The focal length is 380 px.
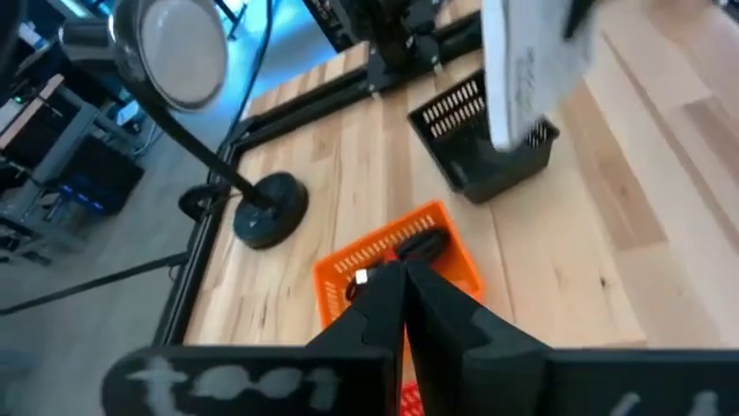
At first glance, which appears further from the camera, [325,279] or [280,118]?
[280,118]

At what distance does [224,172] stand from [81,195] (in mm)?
3203

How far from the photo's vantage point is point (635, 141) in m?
0.376

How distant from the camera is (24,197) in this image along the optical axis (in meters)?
2.815

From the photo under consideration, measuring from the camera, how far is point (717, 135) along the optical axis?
0.340m

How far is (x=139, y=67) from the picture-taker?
33.7 cm

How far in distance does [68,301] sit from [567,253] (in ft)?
11.610

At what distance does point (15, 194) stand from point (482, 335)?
12.790 ft

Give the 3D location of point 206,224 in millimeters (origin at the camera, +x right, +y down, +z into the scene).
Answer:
(-289, 22, 648)

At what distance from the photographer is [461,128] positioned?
50.2 cm

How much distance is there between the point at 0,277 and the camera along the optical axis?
363.7cm

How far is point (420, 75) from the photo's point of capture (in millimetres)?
619

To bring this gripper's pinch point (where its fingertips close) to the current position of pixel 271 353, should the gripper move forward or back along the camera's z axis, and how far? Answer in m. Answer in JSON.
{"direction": "back", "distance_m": 0.074}

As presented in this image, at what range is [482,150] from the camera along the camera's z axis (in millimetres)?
463

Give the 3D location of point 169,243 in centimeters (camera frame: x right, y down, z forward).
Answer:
(-139.8, 21.3, 255.6)

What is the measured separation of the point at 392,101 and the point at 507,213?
1.009 feet

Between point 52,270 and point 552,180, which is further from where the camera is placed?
point 52,270

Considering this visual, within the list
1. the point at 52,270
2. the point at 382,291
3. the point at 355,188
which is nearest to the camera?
the point at 382,291

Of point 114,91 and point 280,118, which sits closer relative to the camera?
point 280,118

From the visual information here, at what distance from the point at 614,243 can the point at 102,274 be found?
3341 millimetres

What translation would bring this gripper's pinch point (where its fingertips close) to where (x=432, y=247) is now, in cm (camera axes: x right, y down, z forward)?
(5.0, 1.7, 26.7)

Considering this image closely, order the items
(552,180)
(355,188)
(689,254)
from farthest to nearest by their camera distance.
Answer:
(355,188), (552,180), (689,254)

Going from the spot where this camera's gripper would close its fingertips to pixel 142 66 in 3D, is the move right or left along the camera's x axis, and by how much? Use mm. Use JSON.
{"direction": "left", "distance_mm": 218}

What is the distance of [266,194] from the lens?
1.928 feet

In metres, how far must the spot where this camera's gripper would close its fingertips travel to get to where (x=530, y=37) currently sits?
0.165

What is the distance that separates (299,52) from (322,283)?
2.748 metres

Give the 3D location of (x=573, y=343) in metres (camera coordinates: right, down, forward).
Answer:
(0.164, 0.107, 0.303)
